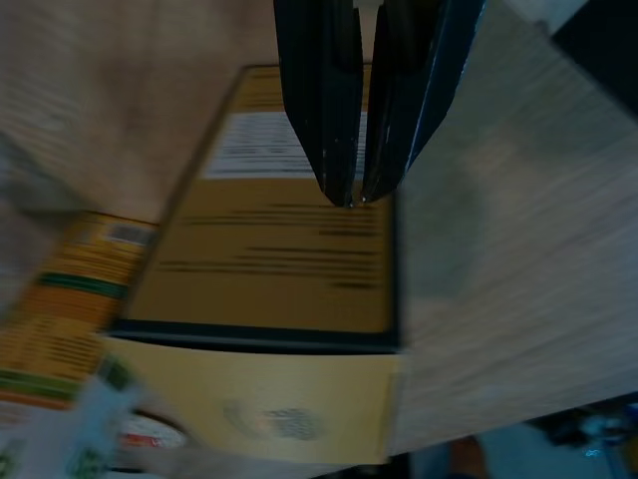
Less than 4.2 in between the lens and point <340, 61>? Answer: yes
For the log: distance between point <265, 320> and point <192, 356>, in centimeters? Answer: around 2.8 cm
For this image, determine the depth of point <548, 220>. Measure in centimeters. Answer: around 25.1 cm
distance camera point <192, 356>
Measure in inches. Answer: around 4.6 in
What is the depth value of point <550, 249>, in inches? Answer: around 10.7 in
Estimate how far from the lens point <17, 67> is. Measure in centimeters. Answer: around 20.2 cm
